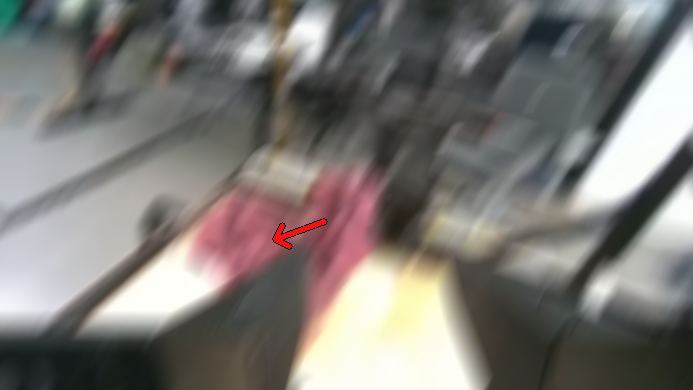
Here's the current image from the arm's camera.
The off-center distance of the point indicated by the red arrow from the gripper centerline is 11.2 centimetres to the left.
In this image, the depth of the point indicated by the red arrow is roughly 47.3 centimetres.
